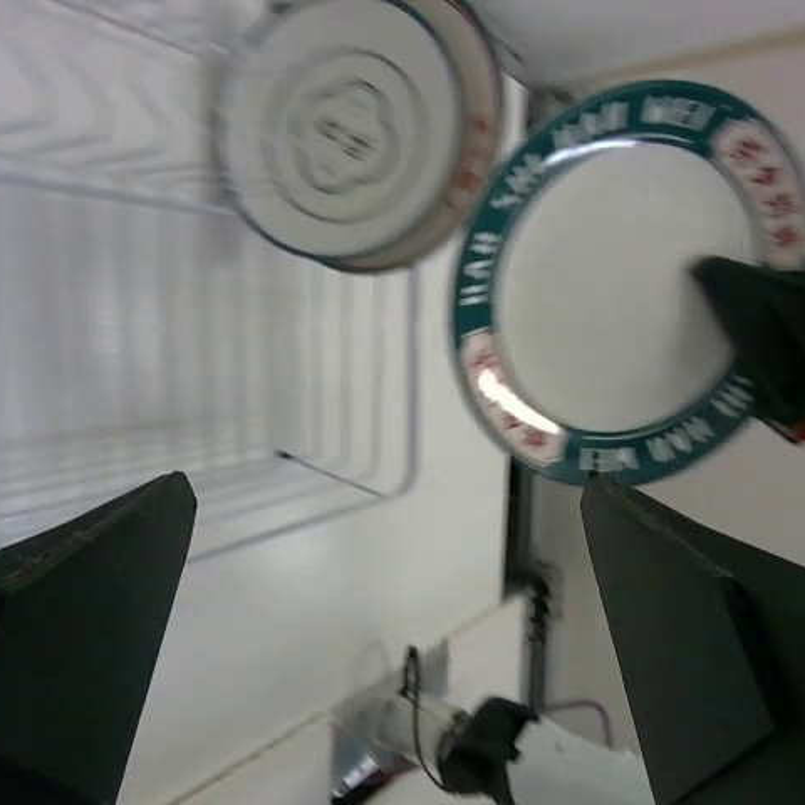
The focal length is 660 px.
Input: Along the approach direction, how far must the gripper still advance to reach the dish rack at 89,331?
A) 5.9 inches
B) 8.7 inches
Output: B
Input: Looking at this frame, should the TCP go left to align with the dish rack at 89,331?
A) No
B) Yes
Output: B
